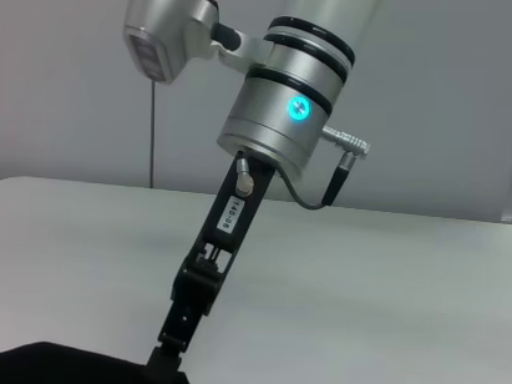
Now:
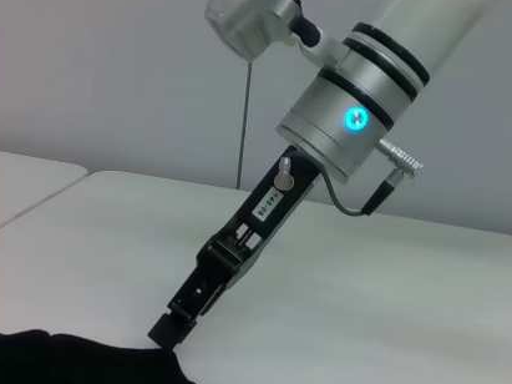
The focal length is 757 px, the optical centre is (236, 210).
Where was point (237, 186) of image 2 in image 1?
[151, 184]
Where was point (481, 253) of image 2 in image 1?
[397, 235]
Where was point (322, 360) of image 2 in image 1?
[242, 360]
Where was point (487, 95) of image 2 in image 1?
[393, 78]
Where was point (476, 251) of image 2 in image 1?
[392, 233]
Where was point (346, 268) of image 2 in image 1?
[266, 261]
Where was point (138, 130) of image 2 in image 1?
[45, 133]
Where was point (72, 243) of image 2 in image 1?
out of view
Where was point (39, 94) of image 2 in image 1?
out of view
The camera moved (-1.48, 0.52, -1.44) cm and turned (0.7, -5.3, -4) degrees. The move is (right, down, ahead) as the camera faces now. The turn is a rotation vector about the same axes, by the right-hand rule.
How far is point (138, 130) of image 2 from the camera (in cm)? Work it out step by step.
Match in image 1: (45, 133)
Lens distortion: small
Corrected for the turn = (45, 133) rotated by (-0.7, 5.3, 4) degrees = (123, 133)
Disparity in x = 123 - 138 = -15 px
Pixels from centre = 123 - 236 = -113 px
Depth = (focal length · move right - pixels from centre · move ahead) / disparity = (757 · (-1.48) - (-113) · (-1.44)) / (-15) = (-1120.36 - 162.72) / (-15) = -1283.08 / (-15) = 85.5 cm
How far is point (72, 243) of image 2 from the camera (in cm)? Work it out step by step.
Match in image 1: out of view, so can't triangulate
Depth ≈ 65.4 cm
